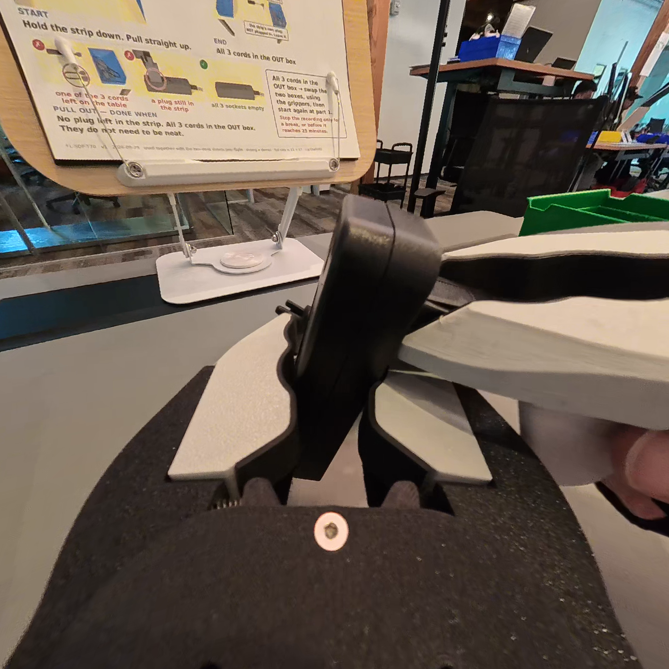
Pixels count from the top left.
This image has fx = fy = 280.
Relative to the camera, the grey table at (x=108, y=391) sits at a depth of 22.6 cm.
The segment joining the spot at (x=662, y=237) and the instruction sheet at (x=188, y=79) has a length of 34.5 cm.
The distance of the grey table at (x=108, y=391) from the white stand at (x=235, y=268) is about 22.3 cm.
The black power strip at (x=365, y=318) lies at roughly 7.1 cm from the camera.
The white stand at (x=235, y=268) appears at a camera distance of 39.5 cm.
